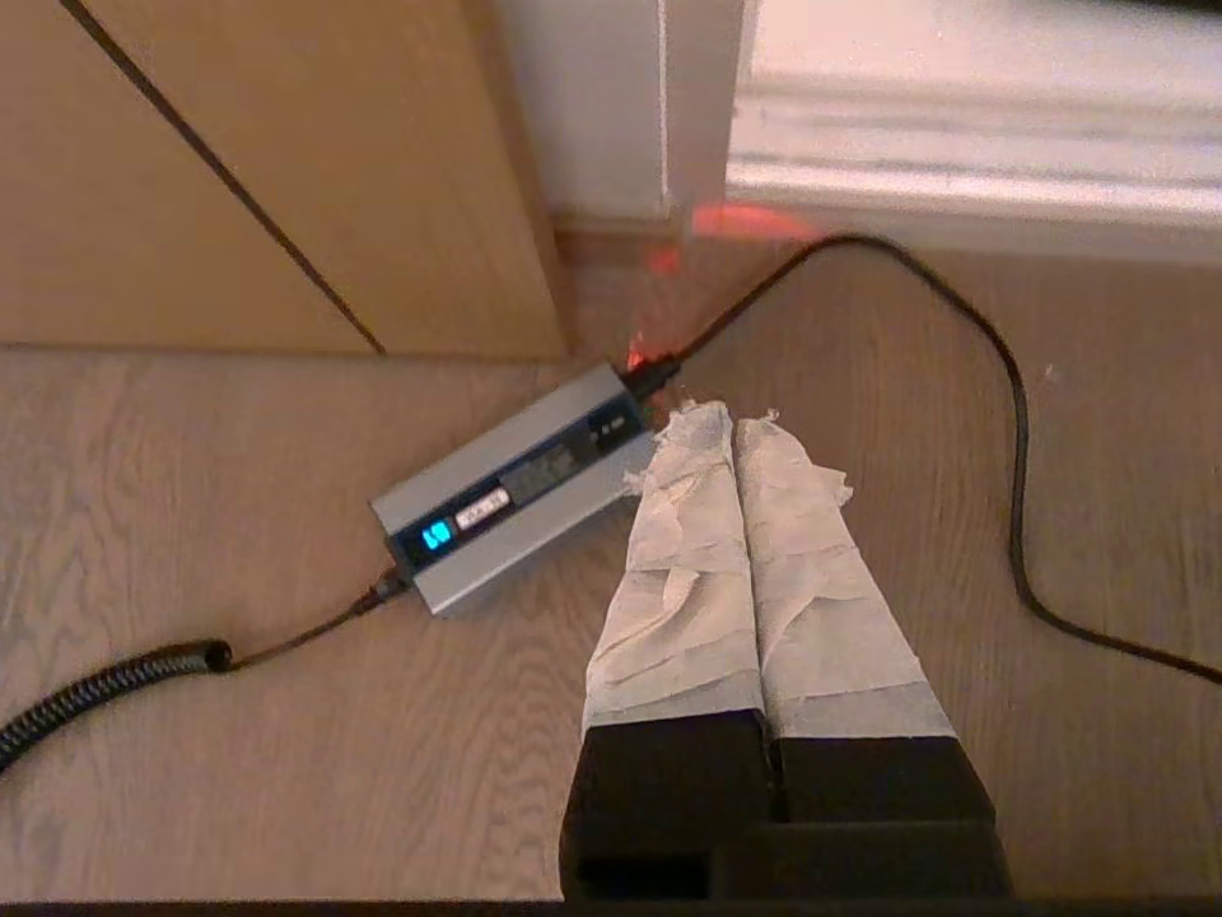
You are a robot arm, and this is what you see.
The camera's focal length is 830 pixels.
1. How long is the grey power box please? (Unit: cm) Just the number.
22.2
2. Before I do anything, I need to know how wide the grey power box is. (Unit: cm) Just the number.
10.1
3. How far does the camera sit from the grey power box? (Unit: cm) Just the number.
64.2
